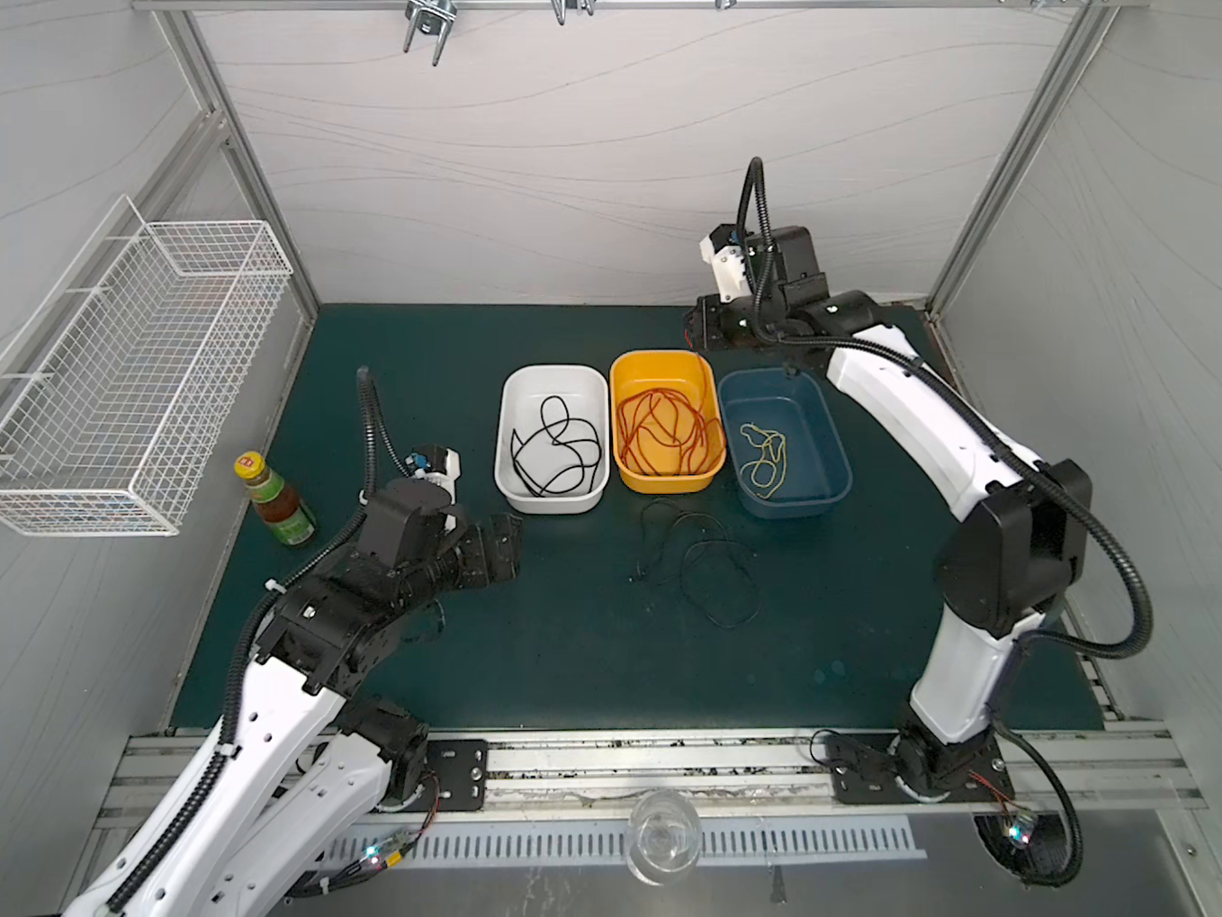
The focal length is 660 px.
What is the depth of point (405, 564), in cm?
54.8
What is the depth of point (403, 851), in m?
0.692
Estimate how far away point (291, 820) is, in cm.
54.7
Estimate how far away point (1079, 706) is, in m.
0.816
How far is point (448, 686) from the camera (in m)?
0.820
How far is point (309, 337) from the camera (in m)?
1.188
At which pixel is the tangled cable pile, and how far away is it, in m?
(693, 547), 0.919 m
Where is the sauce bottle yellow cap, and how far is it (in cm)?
(281, 509), 85.3 cm
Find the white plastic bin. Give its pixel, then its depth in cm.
(552, 445), 102.0 cm
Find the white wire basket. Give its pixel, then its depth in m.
(93, 402), 0.686 m
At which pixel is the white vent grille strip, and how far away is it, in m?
(573, 842), 0.711 m
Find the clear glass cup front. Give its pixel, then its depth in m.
(663, 836), 0.648 m
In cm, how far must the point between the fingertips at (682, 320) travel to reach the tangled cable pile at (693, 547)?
31.8
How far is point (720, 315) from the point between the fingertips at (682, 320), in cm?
11.2
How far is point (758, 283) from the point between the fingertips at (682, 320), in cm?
19.6
